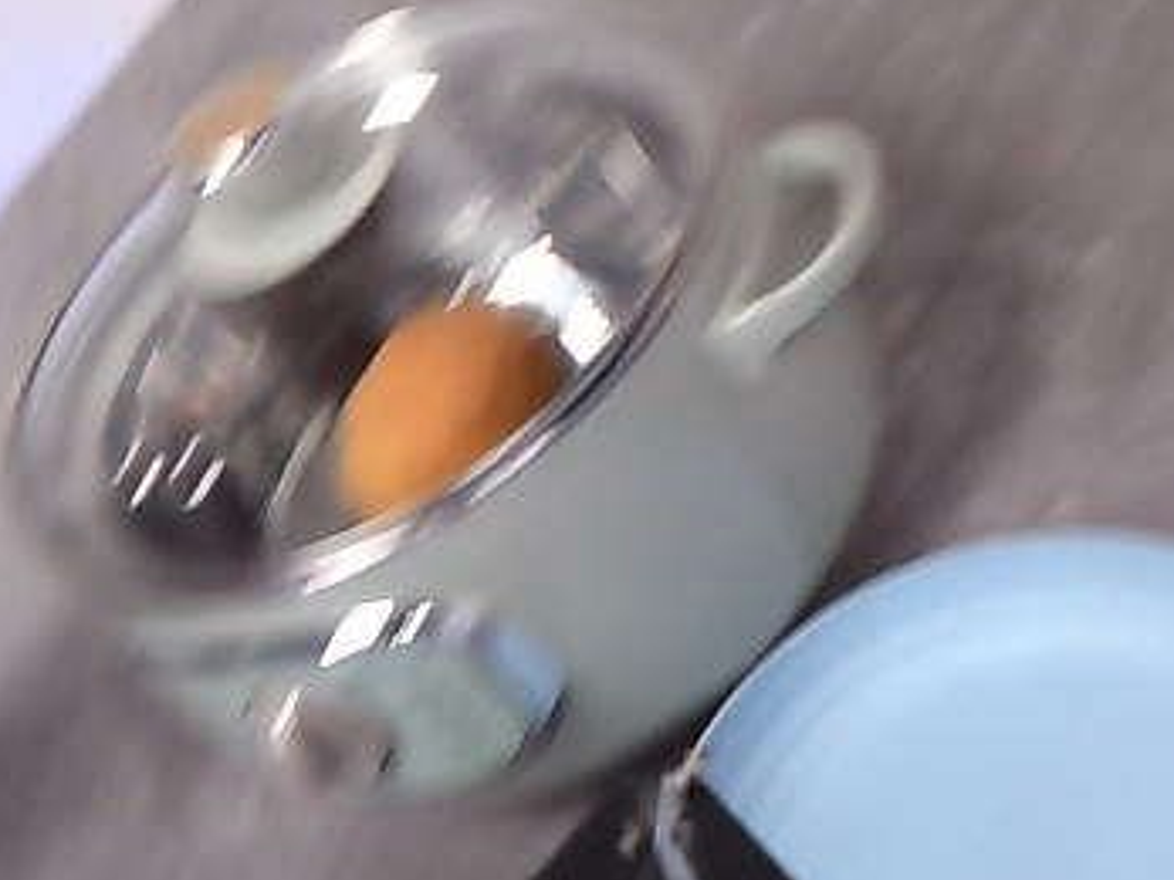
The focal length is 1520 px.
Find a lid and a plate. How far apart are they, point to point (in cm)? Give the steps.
Lid: at (387, 265), depth: about 53.9 cm
Plate: at (1111, 790), depth: about 39.0 cm
Gap in the image plane: about 26.5 cm
Depth gap = 53.9 - 39.0 = 14.9 cm
Distance = sqrt(gap in the image plane^2 + depth gap^2) = sqrt(26.5^2 + 14.9^2) = 30.4 cm
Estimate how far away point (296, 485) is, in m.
0.55
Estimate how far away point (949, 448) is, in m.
0.49
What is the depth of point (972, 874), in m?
0.39
